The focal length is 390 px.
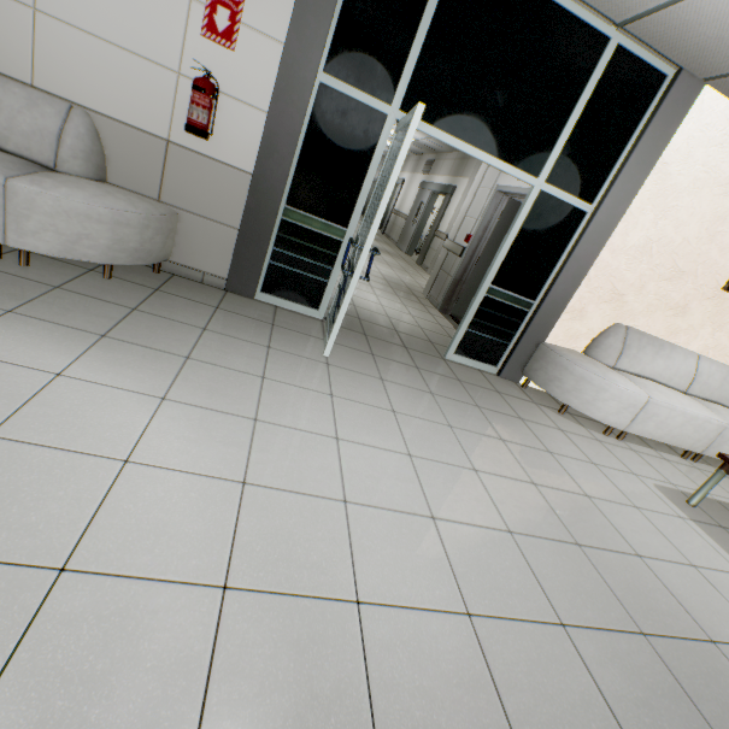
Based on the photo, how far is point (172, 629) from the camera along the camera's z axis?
1.17 m

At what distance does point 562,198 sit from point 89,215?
419 centimetres

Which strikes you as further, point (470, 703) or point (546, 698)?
point (546, 698)

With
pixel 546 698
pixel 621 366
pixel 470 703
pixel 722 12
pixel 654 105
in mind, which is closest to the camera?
pixel 470 703

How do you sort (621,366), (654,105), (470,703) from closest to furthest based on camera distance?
(470,703), (654,105), (621,366)

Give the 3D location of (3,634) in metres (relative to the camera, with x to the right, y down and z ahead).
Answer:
(-0.96, 0.72, 1.01)

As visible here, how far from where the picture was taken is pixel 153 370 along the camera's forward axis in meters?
2.25

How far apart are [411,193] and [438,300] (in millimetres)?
9346

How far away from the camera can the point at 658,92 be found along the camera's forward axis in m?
3.63

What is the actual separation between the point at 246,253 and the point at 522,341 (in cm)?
321

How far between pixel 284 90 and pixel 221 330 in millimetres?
2055

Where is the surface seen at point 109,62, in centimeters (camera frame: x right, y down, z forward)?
(-198, -234, 293)

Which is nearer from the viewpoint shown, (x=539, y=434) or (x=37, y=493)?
(x=37, y=493)

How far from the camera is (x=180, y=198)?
3.43m

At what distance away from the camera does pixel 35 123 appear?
2823 mm

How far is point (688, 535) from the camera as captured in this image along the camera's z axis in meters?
3.00

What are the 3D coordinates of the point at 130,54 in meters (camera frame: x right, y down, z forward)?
(-1.81, -2.40, 2.93)

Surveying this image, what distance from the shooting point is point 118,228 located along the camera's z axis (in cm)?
287

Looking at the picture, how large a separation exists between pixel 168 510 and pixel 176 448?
0.36 m

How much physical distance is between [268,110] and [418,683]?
388 centimetres

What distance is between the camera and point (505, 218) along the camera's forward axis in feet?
20.6

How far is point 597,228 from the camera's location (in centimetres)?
405

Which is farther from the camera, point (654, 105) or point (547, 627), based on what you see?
point (654, 105)
